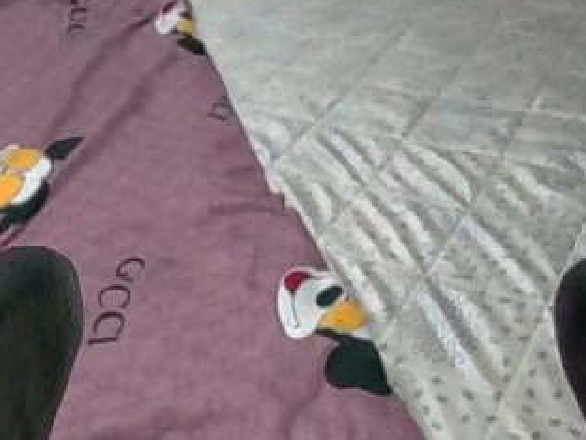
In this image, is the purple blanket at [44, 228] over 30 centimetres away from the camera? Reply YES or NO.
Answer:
YES
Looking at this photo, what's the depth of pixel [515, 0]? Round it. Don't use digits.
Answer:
one hundred centimetres
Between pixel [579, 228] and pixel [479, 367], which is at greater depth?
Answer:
pixel [579, 228]
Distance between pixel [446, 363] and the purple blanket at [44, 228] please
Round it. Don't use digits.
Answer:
thirty-three centimetres
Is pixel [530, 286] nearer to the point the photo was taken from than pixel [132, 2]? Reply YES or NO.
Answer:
YES
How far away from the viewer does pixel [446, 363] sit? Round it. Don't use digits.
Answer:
fifty-one centimetres
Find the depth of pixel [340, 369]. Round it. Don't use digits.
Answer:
forty-eight centimetres
